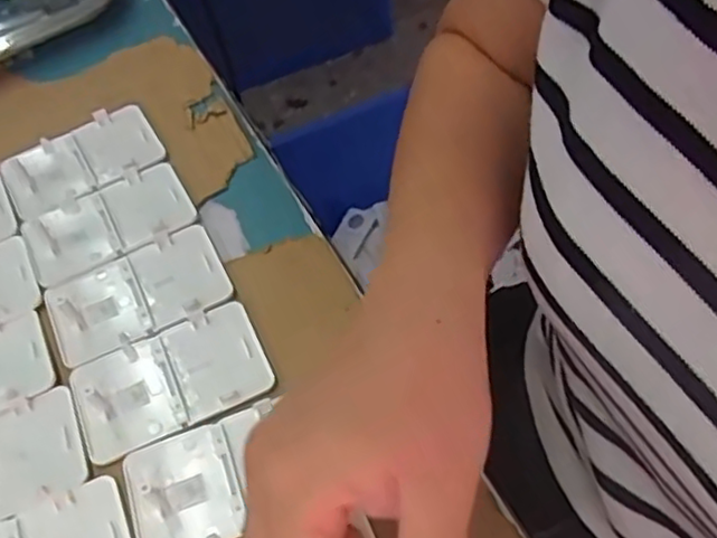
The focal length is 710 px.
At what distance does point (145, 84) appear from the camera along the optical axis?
0.461 meters

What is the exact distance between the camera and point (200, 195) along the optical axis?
1.315 feet

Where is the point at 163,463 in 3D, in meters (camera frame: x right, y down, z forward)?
(-0.084, 0.084, 0.307)

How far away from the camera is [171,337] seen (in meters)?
0.344

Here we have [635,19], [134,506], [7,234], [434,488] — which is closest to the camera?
[434,488]

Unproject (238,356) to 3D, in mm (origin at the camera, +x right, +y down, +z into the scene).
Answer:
(-56, 41, 336)

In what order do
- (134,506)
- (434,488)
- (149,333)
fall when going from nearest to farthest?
(434,488)
(134,506)
(149,333)

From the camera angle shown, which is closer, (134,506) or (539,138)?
(539,138)

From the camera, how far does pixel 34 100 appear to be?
477 millimetres

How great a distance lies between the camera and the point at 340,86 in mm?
1719

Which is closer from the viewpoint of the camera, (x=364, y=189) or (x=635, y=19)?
(x=635, y=19)

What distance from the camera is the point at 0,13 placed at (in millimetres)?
532

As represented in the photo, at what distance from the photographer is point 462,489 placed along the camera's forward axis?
0.208 m

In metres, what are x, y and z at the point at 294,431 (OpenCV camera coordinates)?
(-0.019, 0.048, 0.211)

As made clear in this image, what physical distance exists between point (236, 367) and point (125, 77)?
0.235m

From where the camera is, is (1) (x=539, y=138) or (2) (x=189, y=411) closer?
(1) (x=539, y=138)

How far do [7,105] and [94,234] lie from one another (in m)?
0.149

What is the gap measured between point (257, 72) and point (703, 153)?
4.939 feet

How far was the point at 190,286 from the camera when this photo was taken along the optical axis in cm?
35.6

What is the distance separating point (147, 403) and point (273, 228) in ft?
0.367

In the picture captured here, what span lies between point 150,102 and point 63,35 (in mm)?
85

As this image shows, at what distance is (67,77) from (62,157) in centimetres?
8.5

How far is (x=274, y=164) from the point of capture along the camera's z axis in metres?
0.408
